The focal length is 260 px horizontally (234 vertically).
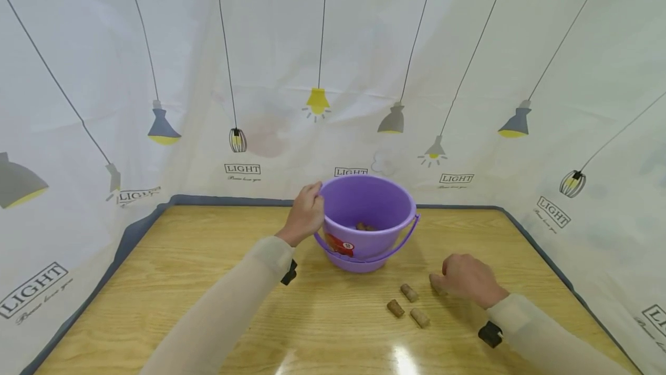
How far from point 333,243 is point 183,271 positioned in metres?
0.344

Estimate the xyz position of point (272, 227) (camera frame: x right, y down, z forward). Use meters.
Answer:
(-0.167, 0.121, 0.722)

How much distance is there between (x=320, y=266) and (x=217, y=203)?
38.0cm

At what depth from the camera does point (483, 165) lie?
2.296 feet

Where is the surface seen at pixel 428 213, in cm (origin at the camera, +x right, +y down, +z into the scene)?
(28.3, 8.5, 78.5)

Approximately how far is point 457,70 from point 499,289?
1.524 ft

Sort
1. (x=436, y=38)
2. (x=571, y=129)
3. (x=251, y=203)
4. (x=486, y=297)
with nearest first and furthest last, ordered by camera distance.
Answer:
(x=486, y=297), (x=436, y=38), (x=571, y=129), (x=251, y=203)

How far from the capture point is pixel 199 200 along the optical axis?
0.762m

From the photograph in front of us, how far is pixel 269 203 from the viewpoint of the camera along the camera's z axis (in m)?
0.776

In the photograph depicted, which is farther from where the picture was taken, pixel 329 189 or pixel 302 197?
pixel 329 189

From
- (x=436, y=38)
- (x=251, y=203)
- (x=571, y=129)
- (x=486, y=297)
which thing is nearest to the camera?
(x=486, y=297)

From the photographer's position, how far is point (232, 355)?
0.451 metres

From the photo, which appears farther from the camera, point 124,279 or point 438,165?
point 438,165

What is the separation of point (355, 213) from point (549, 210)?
1.516ft

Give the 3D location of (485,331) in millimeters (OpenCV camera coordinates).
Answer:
(247, 260, 427)

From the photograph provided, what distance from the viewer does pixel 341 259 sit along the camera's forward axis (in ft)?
1.764

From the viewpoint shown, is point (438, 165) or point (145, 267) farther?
point (438, 165)

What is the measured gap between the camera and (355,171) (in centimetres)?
72.3

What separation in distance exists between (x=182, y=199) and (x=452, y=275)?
0.721 m

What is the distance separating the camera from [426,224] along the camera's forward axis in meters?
0.736

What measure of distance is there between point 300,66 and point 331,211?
1.156 feet

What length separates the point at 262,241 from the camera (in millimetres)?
431

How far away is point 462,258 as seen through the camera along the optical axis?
0.492m
